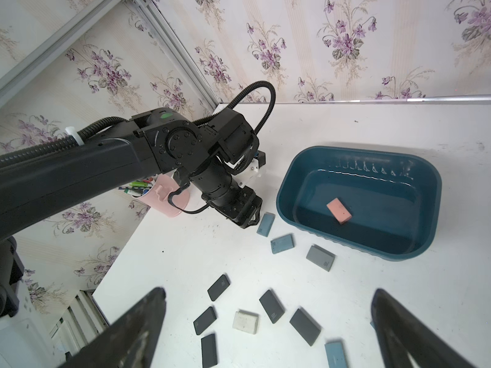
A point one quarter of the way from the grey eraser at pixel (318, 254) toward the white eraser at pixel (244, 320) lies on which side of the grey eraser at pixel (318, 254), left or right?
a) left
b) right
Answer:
a)
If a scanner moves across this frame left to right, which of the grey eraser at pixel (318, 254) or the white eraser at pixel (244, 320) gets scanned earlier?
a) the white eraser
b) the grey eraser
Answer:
a)
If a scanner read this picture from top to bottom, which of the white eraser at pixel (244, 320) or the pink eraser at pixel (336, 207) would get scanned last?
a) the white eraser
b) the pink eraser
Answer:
a)
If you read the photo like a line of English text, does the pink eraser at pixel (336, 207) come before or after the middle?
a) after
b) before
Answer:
a)
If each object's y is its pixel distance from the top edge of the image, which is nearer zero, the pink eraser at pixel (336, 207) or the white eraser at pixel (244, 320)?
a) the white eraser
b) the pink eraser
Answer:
b)
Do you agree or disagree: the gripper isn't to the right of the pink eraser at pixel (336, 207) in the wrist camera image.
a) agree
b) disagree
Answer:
a)
